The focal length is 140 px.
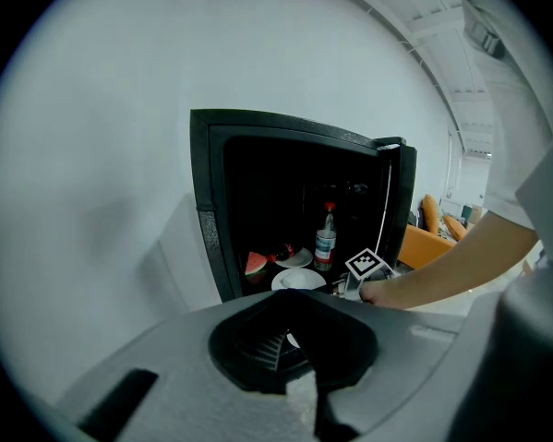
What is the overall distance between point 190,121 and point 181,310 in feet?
2.59

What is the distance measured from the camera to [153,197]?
419 mm

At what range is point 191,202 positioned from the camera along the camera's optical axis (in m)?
0.48

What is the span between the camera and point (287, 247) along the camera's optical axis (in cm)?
47.6

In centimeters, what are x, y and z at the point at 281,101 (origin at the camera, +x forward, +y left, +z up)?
(48.2, -1.6, 50.6)

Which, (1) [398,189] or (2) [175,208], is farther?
(2) [175,208]

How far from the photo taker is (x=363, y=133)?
2.184 ft

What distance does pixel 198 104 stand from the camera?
38.5cm

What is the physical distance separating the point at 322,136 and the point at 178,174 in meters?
0.50

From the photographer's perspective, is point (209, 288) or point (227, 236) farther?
point (209, 288)

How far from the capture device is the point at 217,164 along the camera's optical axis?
0.458 ft

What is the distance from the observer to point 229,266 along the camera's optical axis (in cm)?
17.5

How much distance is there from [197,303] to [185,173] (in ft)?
1.98

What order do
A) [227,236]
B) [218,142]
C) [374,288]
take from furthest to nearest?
[374,288], [227,236], [218,142]

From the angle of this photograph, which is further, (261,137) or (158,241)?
(158,241)

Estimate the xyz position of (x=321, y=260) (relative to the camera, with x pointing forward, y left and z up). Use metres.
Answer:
(0.414, -0.142, -0.125)

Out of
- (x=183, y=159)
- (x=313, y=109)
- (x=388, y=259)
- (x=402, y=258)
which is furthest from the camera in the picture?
(x=402, y=258)

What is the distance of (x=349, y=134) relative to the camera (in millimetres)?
195

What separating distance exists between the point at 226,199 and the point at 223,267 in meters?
0.09

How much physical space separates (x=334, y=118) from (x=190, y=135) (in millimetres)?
737

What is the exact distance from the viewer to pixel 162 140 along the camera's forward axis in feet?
1.24

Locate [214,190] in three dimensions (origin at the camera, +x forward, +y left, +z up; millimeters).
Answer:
(145, 68, 34)

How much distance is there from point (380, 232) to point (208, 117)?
16.09 inches
